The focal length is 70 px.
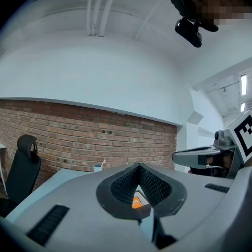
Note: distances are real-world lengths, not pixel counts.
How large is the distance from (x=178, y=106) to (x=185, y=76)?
0.79m

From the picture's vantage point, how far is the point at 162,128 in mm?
1013

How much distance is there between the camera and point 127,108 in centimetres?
75.8

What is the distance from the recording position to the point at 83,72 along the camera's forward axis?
2.240 ft

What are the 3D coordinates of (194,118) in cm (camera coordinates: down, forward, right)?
(-12.3, 91.9, 113.2)

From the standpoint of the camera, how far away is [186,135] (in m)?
0.91

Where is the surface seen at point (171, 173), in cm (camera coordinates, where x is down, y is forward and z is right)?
(5.6, 6.7, 5.1)

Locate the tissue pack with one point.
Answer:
(139, 201)

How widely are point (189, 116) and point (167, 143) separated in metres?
0.55

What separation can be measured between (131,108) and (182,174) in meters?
0.75

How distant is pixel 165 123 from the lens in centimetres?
104.7

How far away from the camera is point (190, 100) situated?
0.88 meters

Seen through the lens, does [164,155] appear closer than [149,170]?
No

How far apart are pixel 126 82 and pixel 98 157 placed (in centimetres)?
88.8

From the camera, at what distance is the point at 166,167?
93.9cm

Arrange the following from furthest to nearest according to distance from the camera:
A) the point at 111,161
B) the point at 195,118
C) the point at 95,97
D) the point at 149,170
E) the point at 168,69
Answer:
the point at 168,69 > the point at 195,118 > the point at 111,161 > the point at 95,97 > the point at 149,170

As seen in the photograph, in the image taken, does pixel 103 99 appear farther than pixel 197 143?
No

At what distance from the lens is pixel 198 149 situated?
4.91 inches
